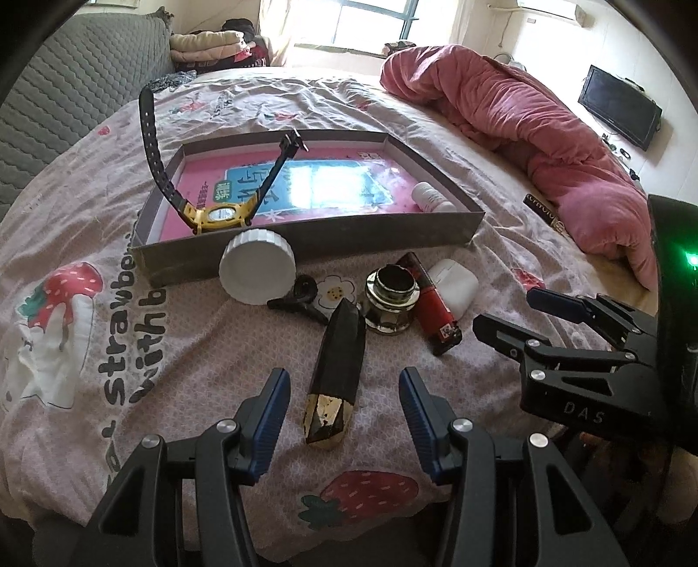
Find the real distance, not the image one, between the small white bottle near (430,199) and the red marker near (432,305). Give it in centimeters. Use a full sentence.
Going straight from the small white bottle near (430,199) to the red marker near (432,305) covers 11.9 centimeters.
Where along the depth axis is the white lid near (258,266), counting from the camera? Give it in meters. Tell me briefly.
The depth of the white lid near (258,266) is 0.157 meters.
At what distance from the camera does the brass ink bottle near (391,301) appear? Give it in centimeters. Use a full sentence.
In camera coordinates, the brass ink bottle near (391,301) has a depth of 16.7 centimeters.
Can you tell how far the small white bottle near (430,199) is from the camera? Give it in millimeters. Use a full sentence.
From where the picture was taken, the small white bottle near (430,199) is about 232 millimeters away.
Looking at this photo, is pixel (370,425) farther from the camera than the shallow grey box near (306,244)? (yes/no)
no
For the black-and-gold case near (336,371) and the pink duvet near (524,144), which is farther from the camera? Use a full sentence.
Seen from the camera, of the black-and-gold case near (336,371) and the pink duvet near (524,144) the further one is the pink duvet.
